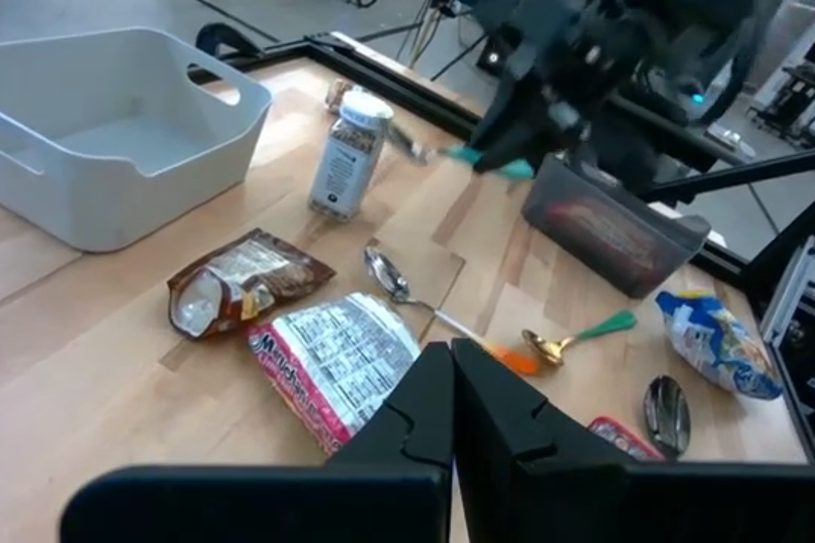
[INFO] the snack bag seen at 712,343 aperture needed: 5.7 centimeters
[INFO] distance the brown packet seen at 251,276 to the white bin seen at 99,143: 20.0 centimeters
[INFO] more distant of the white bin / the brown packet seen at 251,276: the white bin
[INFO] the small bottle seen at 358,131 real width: 4.5 centimeters
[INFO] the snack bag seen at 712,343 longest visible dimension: 13.3 centimeters
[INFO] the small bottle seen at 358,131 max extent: 11.2 centimeters
